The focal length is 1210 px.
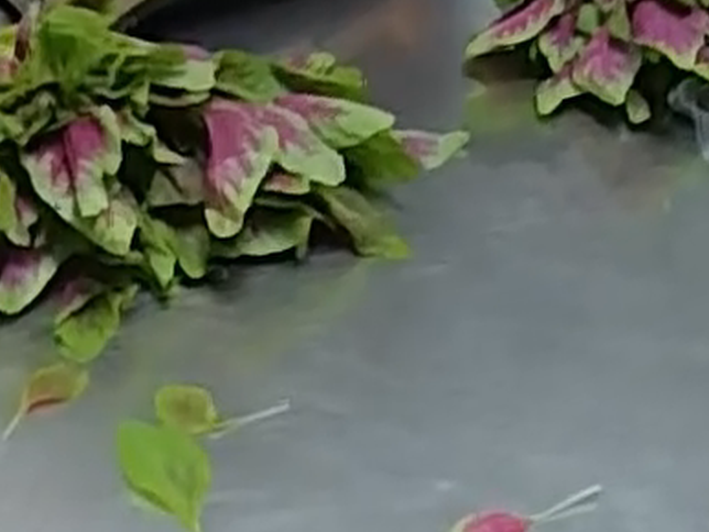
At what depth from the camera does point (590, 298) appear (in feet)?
2.340

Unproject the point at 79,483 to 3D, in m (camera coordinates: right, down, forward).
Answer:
(-0.135, 0.107, 0.597)

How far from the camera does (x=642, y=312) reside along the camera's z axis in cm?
70.7

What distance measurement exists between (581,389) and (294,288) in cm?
18.0

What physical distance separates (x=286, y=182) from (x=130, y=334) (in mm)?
125

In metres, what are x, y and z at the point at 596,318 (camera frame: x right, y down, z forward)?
(0.138, 0.029, 0.699)

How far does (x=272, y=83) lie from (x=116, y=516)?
319mm

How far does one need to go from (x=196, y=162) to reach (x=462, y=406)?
0.220m

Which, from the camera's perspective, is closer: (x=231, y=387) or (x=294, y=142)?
(x=231, y=387)

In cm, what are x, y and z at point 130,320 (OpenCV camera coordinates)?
(-12.8, 3.1, 69.0)

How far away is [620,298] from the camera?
0.712 meters

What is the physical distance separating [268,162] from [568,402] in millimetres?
214

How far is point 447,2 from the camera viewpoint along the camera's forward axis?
1.114 meters

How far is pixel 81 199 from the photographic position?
636 millimetres

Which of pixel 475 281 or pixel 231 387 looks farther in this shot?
pixel 475 281

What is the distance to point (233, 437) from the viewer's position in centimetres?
62.0

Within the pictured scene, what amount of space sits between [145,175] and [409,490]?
0.816 ft

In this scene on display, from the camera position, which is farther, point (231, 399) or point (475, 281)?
point (475, 281)

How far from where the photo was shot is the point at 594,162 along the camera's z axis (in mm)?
815

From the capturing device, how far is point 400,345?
0.679 m

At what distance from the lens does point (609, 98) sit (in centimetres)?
84.0
